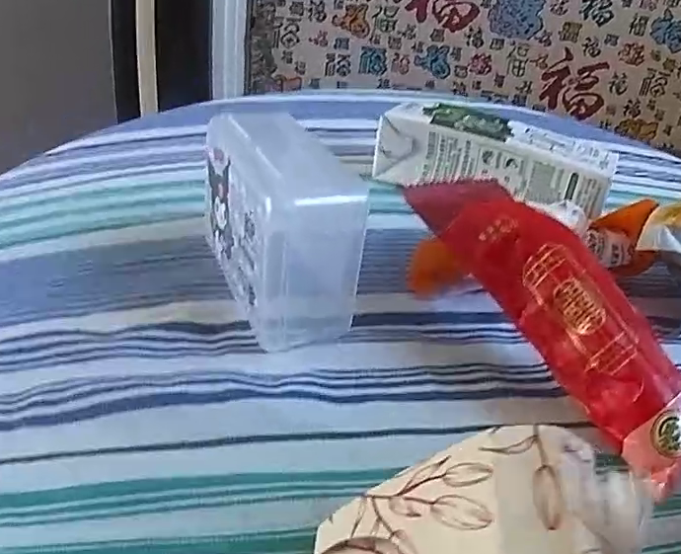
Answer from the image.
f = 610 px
Estimate the distance that separates the surface at (61, 411) and the surface at (27, 511).
about 38 millimeters

Seen from the camera, which is farther off, the surface at (224, 227) or the surface at (151, 421)?
the surface at (224, 227)

Roughly how far is the surface at (62, 415) from the surface at (151, 421) in the actual scene?
about 33 millimeters

how far away is the surface at (449, 169) from the surface at (224, 227)
about 124 millimeters

